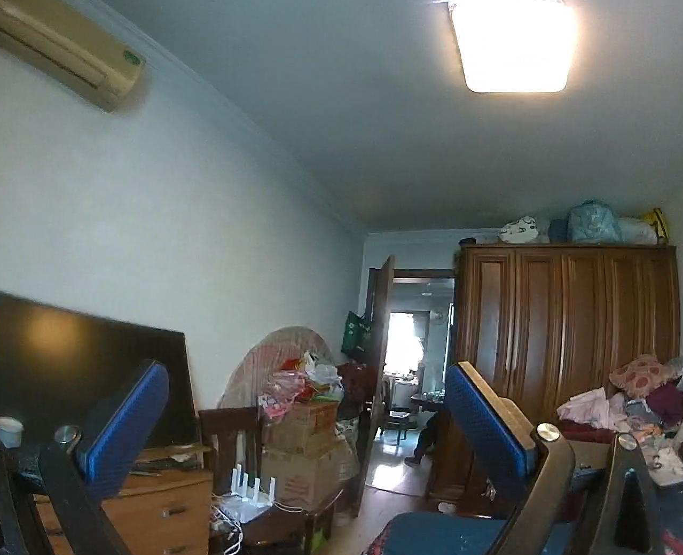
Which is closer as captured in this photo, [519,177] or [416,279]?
[519,177]

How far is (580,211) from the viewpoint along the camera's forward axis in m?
2.111

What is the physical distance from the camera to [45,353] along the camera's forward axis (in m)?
0.781

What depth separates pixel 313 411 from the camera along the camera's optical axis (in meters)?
1.662

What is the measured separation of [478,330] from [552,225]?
1193mm

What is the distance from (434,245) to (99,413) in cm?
341.4

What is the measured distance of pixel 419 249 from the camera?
3.370m

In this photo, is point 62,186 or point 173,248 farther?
point 173,248

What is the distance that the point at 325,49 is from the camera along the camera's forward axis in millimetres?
1289

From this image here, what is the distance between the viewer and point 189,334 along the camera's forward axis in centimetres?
154.7

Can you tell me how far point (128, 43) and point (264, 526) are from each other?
8.324 ft

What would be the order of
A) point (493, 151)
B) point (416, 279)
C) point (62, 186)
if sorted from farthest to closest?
point (416, 279) > point (493, 151) > point (62, 186)

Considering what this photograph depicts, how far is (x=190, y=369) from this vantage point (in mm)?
1535

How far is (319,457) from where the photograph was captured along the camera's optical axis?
1.610 metres

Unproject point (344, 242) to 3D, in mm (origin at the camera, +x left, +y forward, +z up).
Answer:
(-28, 3182, 345)

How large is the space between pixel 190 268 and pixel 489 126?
1.863m

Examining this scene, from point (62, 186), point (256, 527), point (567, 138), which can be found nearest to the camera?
point (62, 186)

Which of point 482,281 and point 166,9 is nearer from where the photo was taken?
point 166,9

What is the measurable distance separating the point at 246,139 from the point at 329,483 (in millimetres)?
2217

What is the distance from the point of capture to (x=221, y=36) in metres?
1.202

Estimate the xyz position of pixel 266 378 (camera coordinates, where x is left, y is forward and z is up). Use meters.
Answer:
(0.480, 2.022, -0.665)

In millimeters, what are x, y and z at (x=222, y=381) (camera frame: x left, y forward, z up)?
(676, 1731, -611)

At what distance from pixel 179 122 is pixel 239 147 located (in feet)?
1.592
